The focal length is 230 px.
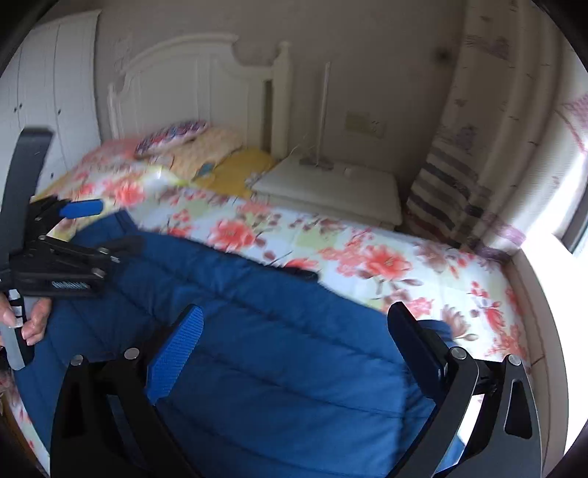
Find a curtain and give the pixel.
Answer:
[496,129]

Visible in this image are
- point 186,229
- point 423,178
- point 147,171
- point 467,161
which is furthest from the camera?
point 423,178

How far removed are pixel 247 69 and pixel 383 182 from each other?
2.641 feet

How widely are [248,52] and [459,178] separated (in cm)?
102.6

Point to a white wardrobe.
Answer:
[55, 92]

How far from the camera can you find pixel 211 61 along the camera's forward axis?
0.801 meters

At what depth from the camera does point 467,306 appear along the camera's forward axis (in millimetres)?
251

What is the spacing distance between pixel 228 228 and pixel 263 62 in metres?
0.915

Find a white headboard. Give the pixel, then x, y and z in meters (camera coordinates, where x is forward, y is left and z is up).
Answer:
[191, 85], at (0.900, 0.561, 0.851)

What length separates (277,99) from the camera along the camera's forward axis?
2.809 ft

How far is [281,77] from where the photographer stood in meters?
0.782

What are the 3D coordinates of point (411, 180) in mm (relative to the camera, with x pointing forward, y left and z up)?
(935, -542, 294)

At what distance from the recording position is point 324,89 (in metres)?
0.761

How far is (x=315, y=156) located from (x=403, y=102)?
1.571 feet

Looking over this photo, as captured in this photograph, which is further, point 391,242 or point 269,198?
point 269,198

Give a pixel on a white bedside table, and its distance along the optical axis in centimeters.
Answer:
(331, 188), 78.9 centimeters

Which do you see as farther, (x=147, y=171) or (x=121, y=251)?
(x=147, y=171)

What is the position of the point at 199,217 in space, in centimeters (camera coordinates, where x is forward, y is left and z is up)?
(36.2, 16.6, 4.4)

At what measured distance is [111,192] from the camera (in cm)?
36.5

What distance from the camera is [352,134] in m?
0.897

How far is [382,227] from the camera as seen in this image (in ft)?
2.275
